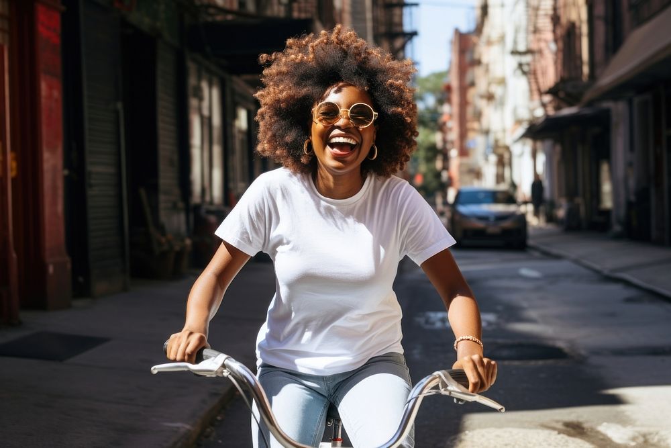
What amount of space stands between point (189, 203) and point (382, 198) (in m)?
12.5

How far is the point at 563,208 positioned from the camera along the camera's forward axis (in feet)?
103

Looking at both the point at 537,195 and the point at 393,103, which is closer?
the point at 393,103

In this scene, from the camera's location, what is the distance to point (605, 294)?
12.7 m

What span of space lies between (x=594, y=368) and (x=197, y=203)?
31.5ft

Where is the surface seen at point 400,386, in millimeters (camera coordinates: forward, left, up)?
(2709, -189, -474)

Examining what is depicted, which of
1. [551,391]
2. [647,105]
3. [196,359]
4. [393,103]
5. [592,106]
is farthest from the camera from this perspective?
[592,106]

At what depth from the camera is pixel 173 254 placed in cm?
1309

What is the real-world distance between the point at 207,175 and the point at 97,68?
6.09 meters

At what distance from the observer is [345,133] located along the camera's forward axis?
2902 mm

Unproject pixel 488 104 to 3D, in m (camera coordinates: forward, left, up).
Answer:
(72.94, -12.05, 9.39)

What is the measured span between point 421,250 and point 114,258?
29.1 ft

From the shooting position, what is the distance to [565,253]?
20594 mm

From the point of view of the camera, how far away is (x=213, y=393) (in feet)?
20.3

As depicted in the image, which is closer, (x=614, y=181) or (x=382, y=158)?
(x=382, y=158)

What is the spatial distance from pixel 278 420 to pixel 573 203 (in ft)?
99.7

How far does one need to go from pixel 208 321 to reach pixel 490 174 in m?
73.2

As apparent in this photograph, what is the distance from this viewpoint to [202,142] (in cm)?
1650

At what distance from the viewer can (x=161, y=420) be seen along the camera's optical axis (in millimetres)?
5332

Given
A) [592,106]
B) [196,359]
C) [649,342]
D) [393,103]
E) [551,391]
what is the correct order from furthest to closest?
[592,106]
[649,342]
[551,391]
[393,103]
[196,359]

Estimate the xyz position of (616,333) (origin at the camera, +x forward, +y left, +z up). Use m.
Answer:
(9.18, -2.78, -1.08)

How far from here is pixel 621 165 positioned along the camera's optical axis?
85.2ft

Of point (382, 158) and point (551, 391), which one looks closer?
point (382, 158)
